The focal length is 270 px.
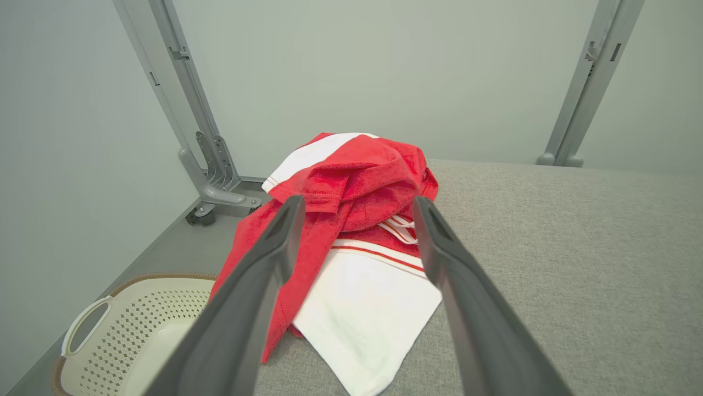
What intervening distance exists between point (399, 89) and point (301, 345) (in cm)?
61.2

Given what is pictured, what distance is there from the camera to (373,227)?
0.920 ft

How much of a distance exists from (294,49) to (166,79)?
39.6 cm

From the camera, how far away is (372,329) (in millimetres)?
221

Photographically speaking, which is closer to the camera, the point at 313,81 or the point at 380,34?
the point at 380,34

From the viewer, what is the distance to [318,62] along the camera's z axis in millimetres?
685

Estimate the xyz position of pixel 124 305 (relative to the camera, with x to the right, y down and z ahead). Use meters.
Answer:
(-0.480, 0.245, 0.544)

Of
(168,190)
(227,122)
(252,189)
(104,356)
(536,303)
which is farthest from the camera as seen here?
(252,189)

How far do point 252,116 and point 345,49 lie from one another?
0.362 meters

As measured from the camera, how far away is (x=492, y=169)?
0.417m

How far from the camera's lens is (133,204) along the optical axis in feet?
2.222

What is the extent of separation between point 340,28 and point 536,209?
56.0cm

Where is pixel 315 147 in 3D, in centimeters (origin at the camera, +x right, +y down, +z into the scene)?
(-4.6, -5.3, 33.9)

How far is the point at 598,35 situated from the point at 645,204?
406 millimetres

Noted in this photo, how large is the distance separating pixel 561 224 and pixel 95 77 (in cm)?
90.5

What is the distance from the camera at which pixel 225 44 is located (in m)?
0.711

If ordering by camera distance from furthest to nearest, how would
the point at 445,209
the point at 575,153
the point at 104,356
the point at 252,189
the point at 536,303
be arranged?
the point at 252,189
the point at 575,153
the point at 104,356
the point at 445,209
the point at 536,303

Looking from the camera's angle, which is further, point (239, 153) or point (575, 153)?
point (239, 153)

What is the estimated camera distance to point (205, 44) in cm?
72.3

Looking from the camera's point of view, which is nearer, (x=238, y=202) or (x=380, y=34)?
(x=380, y=34)

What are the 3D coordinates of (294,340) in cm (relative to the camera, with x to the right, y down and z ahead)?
(-5.0, 13.2, 23.2)

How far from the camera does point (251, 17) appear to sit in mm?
655

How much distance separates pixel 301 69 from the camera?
0.704 metres
